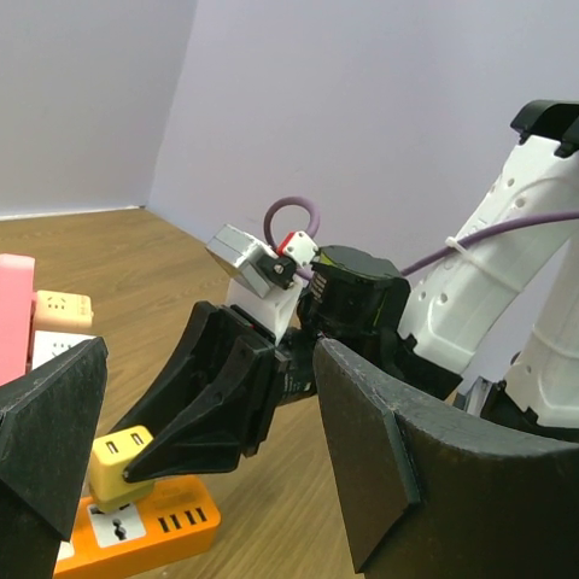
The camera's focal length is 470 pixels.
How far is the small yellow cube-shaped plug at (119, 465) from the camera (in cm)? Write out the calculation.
Actual size: about 5.0 cm
Edges: (118, 432), (122, 504)
Size in the image = sqrt((122 - 118)^2 + (504 - 432)^2) = 72 px
Distance = focal length * actual size / size in the image = 470 * 5.0 / 72 = 32.6 cm
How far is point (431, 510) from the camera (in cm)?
6.9
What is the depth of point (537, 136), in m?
0.334
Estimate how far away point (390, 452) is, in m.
0.086
